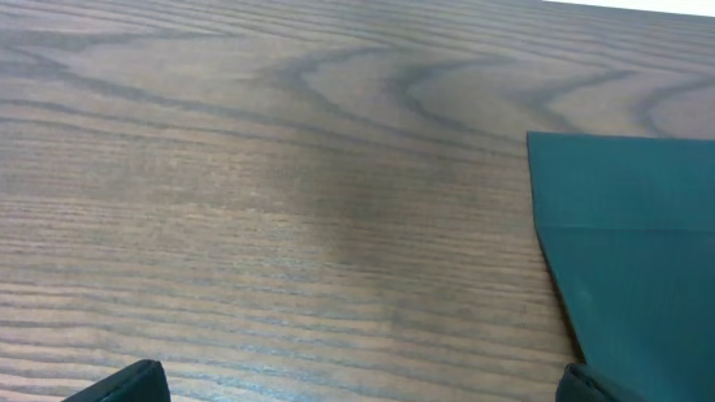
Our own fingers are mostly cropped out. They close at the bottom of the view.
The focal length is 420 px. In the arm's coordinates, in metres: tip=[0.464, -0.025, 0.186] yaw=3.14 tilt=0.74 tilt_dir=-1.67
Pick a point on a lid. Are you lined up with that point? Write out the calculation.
Lid: pixel (667, 262)
Where the gripper would land if it went straight down: (331, 364)
Offset right in the image ≈ 0.242 m
Offset up in the image ≈ 0.071 m
Image right, in the arm's axes = (cos(yaw), sin(yaw)) = (cos(3.14), sin(3.14)) = (-1.000, 0.002)
Image up, in the arm's axes = (-sin(yaw), cos(yaw)) = (-0.002, -1.000)
Move = offset right · image right + offset up · image up = 0.242 · (-1.000, 0.002) + 0.071 · (-0.002, -1.000) = (-0.242, -0.071) m
Goal = tip + move = (0.464, -0.025) + (-0.242, -0.071) = (0.222, -0.096) m
Distance to move = √((-0.242)² + (-0.071)²) = 0.252 m
Lined up (within 0.02 m)? 0.252 ≥ 0.02, so no
